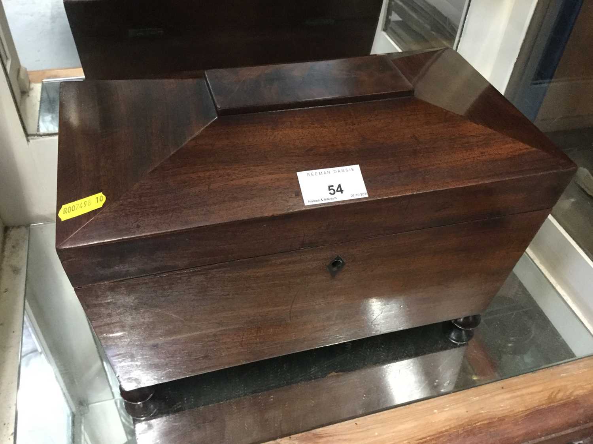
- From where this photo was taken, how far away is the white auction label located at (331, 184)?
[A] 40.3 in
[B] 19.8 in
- B
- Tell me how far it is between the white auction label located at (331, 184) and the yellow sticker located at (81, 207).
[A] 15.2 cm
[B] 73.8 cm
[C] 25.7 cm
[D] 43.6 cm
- A
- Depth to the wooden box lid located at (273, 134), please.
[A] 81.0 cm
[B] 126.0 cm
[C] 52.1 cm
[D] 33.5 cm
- C
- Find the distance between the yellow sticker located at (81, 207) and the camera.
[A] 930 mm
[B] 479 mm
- B
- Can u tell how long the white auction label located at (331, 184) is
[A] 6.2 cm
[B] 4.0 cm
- B
